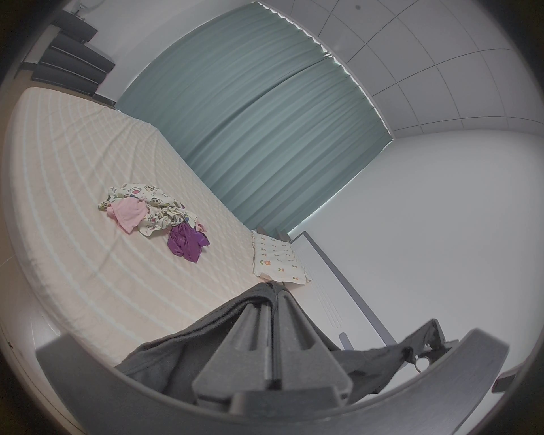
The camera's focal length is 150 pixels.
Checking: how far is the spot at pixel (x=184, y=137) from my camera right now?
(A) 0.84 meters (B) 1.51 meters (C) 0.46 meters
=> B
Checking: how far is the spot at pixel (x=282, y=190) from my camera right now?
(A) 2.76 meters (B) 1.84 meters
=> B
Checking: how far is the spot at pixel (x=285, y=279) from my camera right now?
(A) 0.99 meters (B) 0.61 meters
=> A
